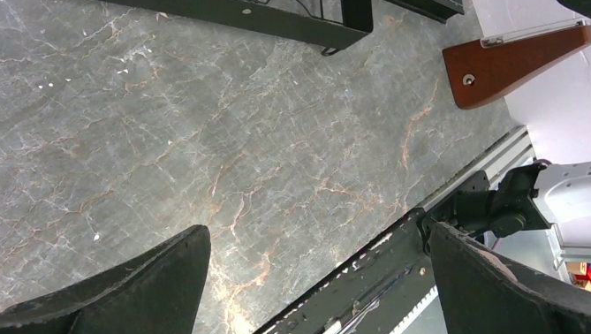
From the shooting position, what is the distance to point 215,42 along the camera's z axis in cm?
41.8

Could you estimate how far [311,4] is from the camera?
1.562 feet

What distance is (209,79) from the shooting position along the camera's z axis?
409 mm

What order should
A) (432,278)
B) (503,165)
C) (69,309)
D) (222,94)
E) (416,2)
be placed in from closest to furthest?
(69,309) < (222,94) < (432,278) < (416,2) < (503,165)

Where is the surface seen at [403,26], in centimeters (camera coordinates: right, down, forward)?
(16.8, -21.9, 59.0)

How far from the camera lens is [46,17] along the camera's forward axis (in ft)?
1.11

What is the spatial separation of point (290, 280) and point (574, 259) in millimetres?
692

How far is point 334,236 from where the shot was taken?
468 millimetres

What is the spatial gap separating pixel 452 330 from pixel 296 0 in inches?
16.83

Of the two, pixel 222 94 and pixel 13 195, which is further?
pixel 222 94

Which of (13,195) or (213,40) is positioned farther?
(213,40)

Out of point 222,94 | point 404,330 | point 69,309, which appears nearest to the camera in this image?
point 69,309

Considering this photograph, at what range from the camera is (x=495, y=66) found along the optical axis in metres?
0.58

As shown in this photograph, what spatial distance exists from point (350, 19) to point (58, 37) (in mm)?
309

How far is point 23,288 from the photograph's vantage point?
0.998 ft

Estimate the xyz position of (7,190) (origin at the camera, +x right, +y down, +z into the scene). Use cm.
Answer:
(-22.2, 1.8, 30.9)

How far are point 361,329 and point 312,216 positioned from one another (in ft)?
0.52

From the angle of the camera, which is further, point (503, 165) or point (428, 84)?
point (503, 165)

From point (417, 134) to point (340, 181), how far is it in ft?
0.56

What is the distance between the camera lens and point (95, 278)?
96 millimetres

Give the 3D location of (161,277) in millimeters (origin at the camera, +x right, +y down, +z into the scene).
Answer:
(-37, 30, 106)

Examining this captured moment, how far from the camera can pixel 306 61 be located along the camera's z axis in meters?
0.48

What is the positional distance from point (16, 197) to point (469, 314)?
338 mm
